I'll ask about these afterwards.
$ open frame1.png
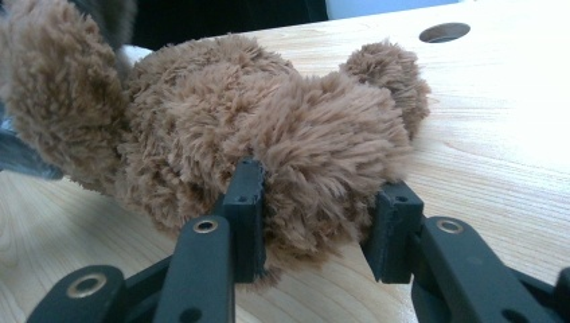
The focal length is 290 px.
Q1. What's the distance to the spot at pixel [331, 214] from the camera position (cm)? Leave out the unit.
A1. 8.5

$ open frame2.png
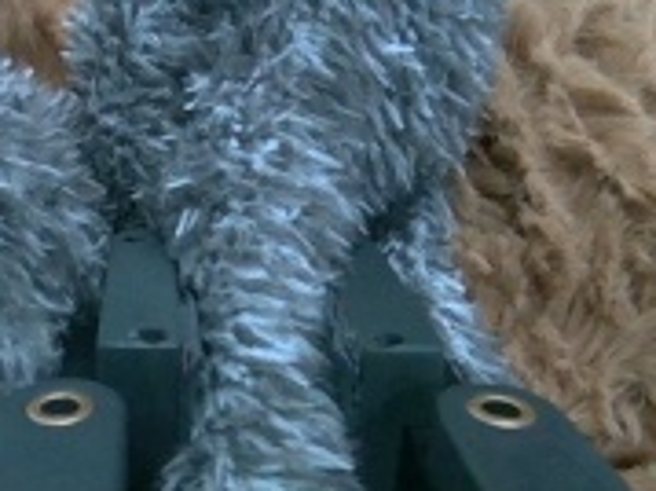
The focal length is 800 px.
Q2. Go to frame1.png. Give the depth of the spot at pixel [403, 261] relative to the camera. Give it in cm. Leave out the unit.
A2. 8.0

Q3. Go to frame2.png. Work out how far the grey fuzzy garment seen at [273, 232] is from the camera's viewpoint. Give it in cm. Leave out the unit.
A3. 9.3

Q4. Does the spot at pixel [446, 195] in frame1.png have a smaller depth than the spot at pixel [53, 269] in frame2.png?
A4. no

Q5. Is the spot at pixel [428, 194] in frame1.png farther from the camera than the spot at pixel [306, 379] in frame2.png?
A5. yes

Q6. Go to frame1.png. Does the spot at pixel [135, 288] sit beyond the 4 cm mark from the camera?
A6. yes

